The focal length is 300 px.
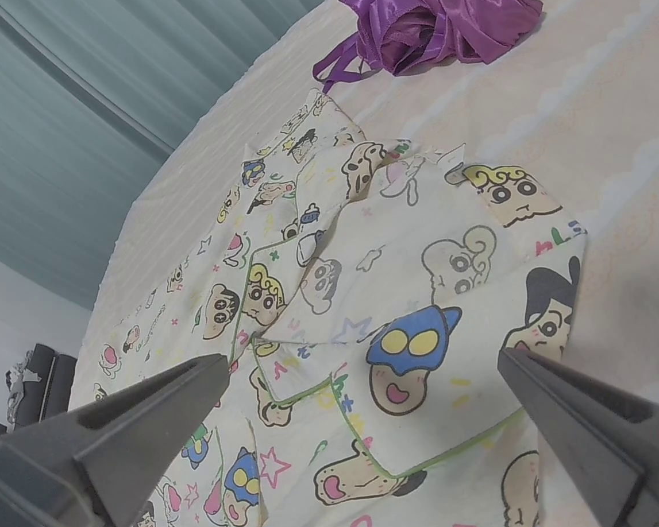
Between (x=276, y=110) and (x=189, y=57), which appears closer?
(x=276, y=110)

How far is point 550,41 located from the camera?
0.157m

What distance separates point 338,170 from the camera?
222mm

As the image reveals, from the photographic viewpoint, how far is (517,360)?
0.079 meters

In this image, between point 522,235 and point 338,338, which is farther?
point 338,338

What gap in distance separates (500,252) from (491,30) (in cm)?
19.9

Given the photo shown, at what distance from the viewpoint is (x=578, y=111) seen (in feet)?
0.421

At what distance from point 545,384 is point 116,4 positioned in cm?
175.3

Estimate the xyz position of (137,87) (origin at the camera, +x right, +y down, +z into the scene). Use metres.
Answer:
(-0.971, -0.816, 1.185)

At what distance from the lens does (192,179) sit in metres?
0.663

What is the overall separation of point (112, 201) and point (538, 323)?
2069 millimetres

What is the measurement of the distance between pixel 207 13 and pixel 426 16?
1385mm

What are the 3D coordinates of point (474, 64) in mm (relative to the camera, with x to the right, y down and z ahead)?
(124, -168, 205)

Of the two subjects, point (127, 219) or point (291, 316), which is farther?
point (127, 219)

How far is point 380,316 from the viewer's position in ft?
0.520

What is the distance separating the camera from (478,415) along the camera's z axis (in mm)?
101

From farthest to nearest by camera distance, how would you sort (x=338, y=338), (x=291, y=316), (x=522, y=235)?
(x=291, y=316), (x=338, y=338), (x=522, y=235)

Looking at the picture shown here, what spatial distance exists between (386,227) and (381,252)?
0.016 metres

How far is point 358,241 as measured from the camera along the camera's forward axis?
19.3 centimetres

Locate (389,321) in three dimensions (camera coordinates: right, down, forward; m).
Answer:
(0.030, 0.030, 0.151)

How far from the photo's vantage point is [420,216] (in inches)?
6.34

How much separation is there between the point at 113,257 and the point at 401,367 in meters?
1.247

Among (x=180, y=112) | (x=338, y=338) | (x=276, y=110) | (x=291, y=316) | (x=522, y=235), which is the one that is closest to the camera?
(x=522, y=235)
